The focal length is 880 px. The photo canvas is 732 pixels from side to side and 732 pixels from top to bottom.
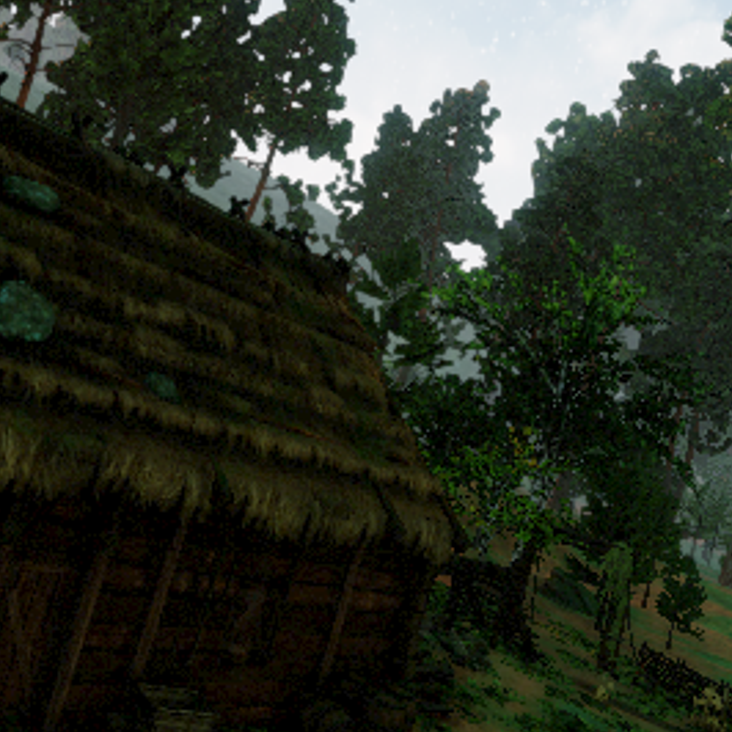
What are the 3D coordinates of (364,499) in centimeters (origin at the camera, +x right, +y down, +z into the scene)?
(-17, 201, 1472)

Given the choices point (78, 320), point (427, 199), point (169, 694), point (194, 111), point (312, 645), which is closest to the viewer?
point (78, 320)

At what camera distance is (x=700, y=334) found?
75.5 metres

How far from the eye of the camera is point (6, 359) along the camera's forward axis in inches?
373

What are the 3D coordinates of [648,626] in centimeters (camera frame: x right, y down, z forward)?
(1230, 1147, 4651)

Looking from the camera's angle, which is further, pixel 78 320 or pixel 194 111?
pixel 194 111

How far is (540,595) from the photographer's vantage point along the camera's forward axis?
4357 cm

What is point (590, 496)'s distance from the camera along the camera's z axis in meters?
50.0

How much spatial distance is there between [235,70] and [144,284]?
154 ft

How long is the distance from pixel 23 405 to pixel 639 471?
41154mm

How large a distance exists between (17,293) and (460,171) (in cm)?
7139

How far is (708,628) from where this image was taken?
53.5 metres

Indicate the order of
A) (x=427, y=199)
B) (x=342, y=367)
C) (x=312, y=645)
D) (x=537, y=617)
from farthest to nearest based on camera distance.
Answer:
1. (x=427, y=199)
2. (x=537, y=617)
3. (x=342, y=367)
4. (x=312, y=645)

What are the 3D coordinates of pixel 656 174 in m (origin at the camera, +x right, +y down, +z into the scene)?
(21.88, -15.56, 73.25)

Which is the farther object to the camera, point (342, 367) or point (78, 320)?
point (342, 367)

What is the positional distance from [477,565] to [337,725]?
10157 millimetres

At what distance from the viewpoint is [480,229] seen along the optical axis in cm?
7150

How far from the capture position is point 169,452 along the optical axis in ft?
37.0

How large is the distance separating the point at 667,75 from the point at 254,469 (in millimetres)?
72220

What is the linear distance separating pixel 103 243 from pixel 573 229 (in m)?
57.4

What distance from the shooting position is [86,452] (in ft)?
32.3

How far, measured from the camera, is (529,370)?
124 ft

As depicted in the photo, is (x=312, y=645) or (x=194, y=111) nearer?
(x=312, y=645)
